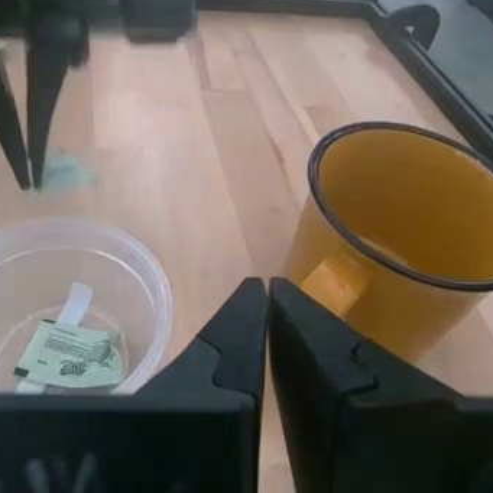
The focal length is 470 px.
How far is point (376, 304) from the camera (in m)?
0.208
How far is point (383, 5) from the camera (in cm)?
57.7
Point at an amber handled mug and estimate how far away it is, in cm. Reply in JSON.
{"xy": [417, 239], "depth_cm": 28.8}
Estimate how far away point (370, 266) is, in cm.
19.7
